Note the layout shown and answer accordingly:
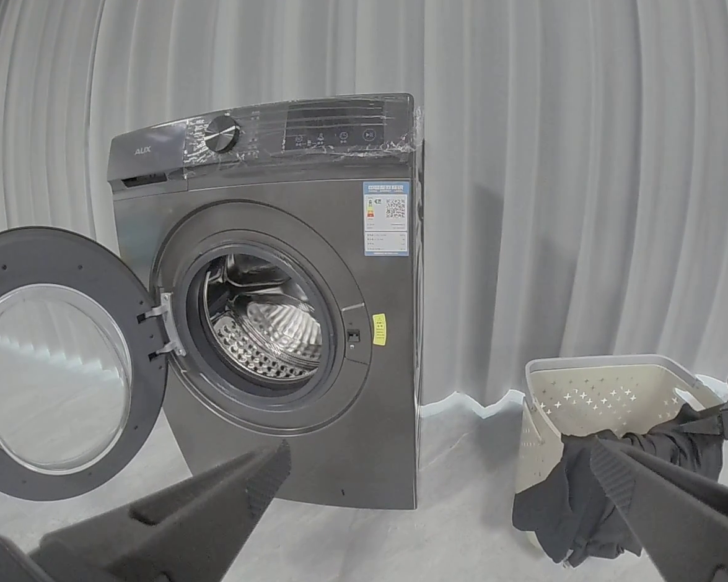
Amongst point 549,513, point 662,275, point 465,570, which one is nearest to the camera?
point 549,513

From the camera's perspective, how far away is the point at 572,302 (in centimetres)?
82.6

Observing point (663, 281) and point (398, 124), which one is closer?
point (398, 124)

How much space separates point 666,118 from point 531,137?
1.463ft

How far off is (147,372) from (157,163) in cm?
38.8

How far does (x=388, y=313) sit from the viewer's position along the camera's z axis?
52.3cm

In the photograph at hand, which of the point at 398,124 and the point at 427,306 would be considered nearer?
the point at 398,124

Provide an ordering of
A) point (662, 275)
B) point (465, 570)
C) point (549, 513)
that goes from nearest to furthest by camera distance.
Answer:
point (549, 513) < point (465, 570) < point (662, 275)

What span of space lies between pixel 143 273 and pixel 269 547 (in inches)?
25.18

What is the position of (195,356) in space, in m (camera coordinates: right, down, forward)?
(-0.355, 0.136, 0.650)

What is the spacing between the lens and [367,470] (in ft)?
2.104

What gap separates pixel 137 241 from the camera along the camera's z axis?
0.591m

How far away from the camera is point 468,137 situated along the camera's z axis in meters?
0.829

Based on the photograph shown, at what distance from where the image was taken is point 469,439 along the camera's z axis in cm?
90.0

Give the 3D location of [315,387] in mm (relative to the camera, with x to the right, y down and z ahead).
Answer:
(-94, 180, 602)

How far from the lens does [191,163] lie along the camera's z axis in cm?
50.5

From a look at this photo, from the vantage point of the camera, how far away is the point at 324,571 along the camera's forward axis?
556 mm

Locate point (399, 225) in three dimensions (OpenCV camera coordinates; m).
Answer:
(0.052, -0.098, 0.477)

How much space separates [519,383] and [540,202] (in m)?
0.634

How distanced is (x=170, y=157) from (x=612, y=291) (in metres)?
1.174

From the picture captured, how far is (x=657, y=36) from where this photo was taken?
1.697 ft

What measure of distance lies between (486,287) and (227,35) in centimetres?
114.9

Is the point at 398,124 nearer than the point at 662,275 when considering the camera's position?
Yes
